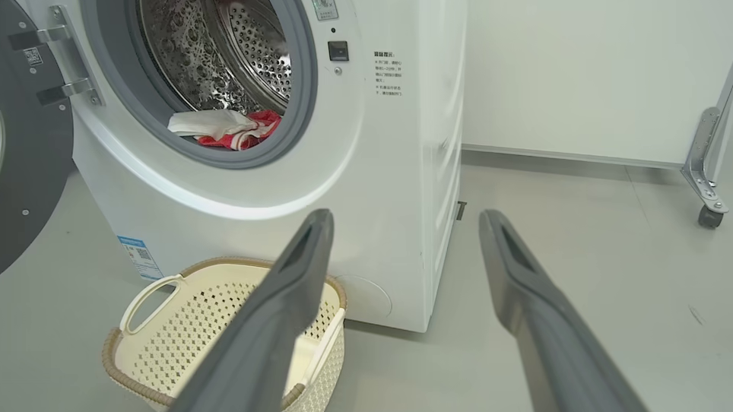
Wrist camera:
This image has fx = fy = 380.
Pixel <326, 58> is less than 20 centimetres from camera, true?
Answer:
no
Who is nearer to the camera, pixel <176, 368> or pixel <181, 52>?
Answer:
pixel <176, 368>
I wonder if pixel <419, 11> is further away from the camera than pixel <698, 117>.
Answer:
no
